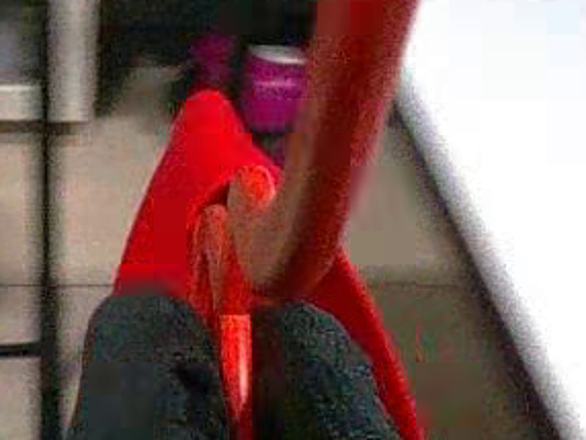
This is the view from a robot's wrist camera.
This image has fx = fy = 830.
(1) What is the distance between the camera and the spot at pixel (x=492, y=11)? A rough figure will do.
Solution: 34 centimetres
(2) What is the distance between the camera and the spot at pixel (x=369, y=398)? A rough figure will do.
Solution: 7 centimetres
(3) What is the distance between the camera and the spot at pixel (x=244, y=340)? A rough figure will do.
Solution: 8 centimetres
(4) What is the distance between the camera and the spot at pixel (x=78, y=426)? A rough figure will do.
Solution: 7 centimetres
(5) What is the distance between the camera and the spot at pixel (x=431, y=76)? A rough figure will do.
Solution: 30 centimetres
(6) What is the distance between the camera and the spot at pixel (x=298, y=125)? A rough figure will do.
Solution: 6 centimetres
